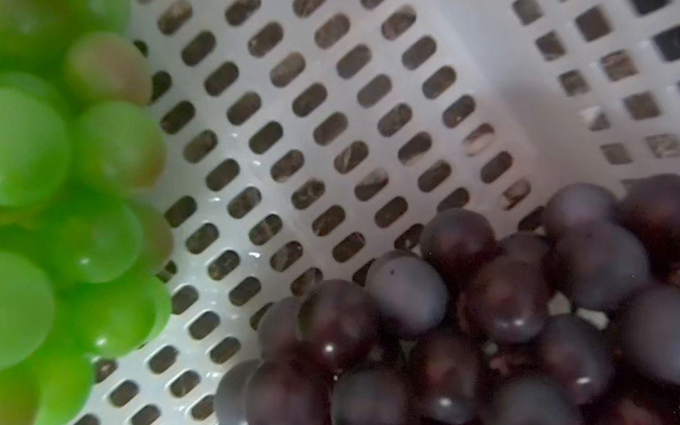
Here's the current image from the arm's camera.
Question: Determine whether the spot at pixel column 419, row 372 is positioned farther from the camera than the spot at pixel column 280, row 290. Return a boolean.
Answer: False

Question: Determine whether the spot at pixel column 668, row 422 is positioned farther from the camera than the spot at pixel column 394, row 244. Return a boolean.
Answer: False

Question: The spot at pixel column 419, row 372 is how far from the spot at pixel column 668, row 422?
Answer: 0.051 m.

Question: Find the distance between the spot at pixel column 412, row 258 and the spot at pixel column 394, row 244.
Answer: 0.030 m.

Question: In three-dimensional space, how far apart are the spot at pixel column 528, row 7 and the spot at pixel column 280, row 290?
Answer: 0.098 m.

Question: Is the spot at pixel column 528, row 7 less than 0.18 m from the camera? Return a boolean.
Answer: True

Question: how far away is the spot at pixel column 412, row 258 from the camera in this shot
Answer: 0.116 m.

